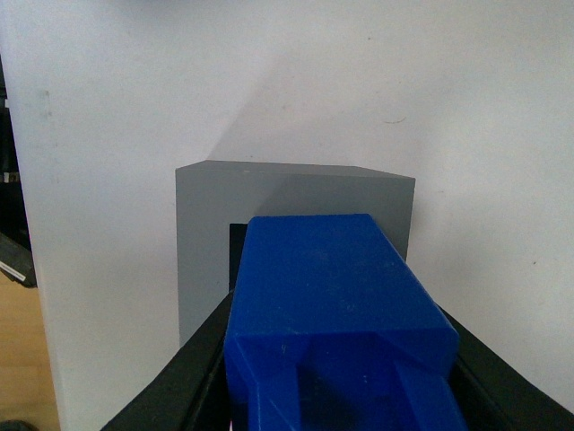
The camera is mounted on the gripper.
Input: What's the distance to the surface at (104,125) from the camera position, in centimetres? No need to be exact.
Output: I'd estimate 19cm.
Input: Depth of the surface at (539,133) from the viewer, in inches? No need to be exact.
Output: About 9in.
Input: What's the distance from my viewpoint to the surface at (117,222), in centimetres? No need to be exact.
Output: Approximately 20cm.
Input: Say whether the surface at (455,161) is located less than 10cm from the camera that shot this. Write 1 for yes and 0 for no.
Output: 0
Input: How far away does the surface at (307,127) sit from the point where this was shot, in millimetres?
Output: 204mm.
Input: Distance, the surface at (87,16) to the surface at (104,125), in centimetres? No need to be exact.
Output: That's roughly 6cm.
